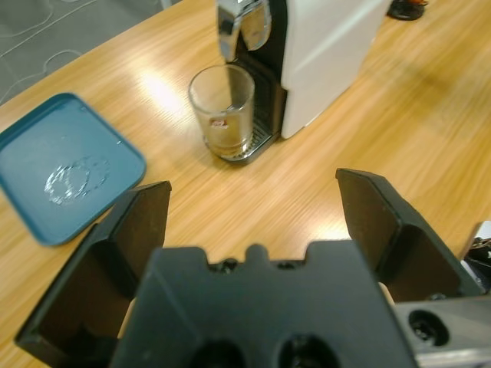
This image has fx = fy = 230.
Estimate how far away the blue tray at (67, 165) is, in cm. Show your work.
Physical size ~ 17.1 cm
Opposite edges: (14, 205), (108, 124)
Size in the image = sqrt((108 - 14)**2 + (205 - 124)**2) = 124 px
Distance = focal length * physical size / size in the image = 230 * 17.1 / 124 = 31.7 cm
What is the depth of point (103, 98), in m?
0.387
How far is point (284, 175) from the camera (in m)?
0.328
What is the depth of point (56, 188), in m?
0.319
